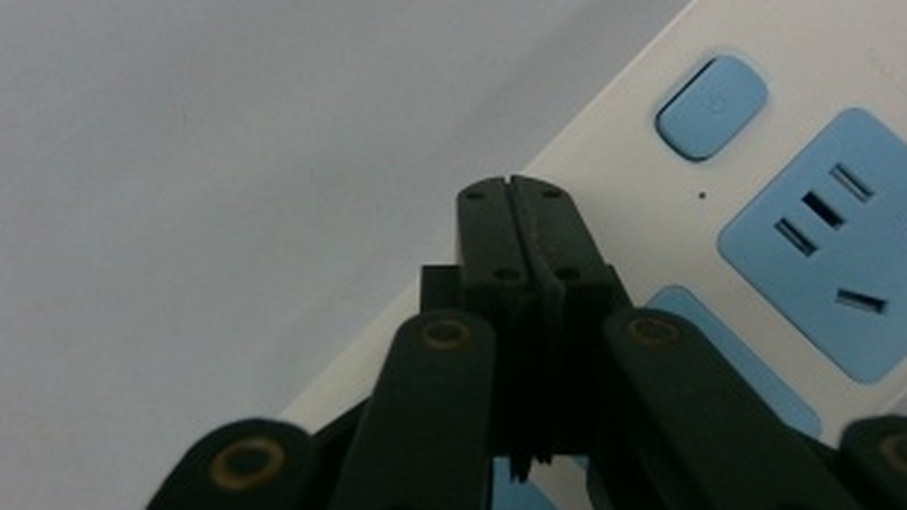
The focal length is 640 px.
Input: Lit by the same flash from equal distance, which of the blue socket or the blue switch would block more of the light?
Output: the blue socket
Input: Scrolling through this picture from its upper end, which of the blue switch or the blue socket do you come across first?
Output: the blue switch
Input: Which way, left or right in the camera view, would the blue socket need to slide to close the horizontal gap with the blue switch?
Output: left
Input: An instruction says 'move ___ from the blue switch to reach the blue socket' in the camera's view. Which word would make it wrong, left or right?
Output: left
Input: If this photo were flipped upside down, would the blue socket appear below the blue switch?
Output: no
Input: If the length of the blue socket is found by multiplying the length of the blue switch by some factor, would a factor smaller than 1 be wrong?
Output: yes
